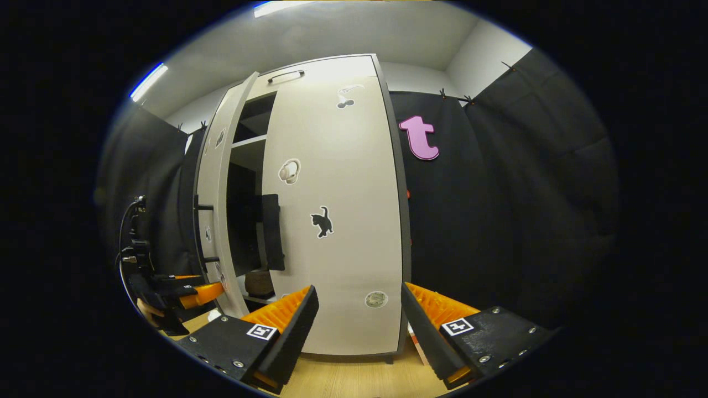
- Can you tell how far the spot at <237, 197> is from the camera? No need to be exact.
- 21 in
- What's the z-distance of the shoe seen at <259, 282> from the camera? No need to be exact.
- 13 in
- Is the separation between the shelf seen at <251, 141> and the camera under 33 in? Return a boolean.
- True
- Straight-line distance, the shoe seen at <259, 282> to the shelf seen at <251, 141>? No need to be exact.
- 16 in
- Give me the depth of the spot at <391, 128>. No need to be exact.
- 13 in
